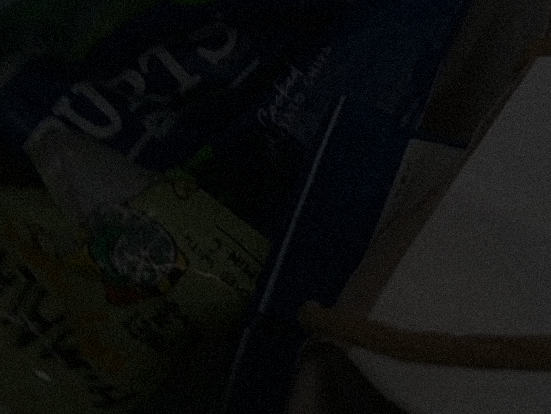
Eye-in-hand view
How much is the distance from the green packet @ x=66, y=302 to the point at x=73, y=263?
0.4 inches
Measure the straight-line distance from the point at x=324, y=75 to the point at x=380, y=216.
1.7 inches
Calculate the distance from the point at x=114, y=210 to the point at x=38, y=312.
1.2 inches
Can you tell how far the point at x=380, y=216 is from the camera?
5.9 inches
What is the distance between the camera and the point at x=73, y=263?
6.3 inches
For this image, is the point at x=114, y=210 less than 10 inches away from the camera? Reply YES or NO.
YES
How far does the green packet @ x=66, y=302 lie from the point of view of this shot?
6.3 inches
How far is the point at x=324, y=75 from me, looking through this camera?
6.7 inches
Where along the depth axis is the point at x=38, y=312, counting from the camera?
6.2 inches
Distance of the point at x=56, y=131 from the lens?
6.9 inches
